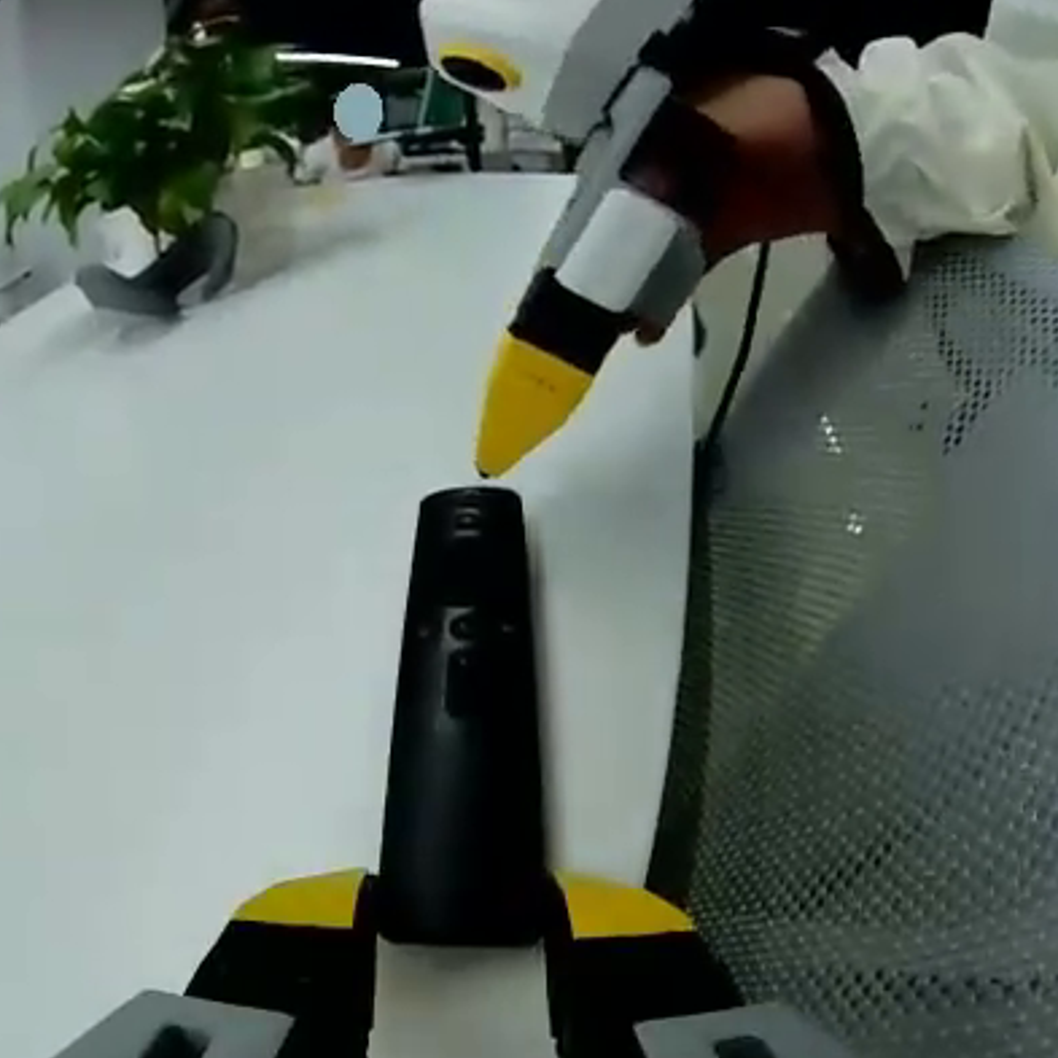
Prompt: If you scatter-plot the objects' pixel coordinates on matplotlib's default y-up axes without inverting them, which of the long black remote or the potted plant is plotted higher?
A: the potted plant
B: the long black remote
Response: B: the long black remote

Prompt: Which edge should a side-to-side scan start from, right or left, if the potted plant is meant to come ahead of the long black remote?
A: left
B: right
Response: A: left

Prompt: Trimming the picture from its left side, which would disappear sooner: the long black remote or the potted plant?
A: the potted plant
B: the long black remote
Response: A: the potted plant

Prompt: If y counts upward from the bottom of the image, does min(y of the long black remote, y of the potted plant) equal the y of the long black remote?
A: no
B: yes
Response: B: yes

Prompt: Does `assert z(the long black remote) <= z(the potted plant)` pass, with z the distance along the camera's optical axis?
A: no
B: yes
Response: B: yes

